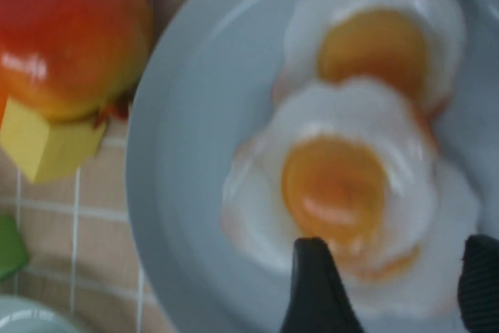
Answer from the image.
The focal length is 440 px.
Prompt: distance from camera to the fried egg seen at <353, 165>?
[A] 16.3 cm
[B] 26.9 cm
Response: A

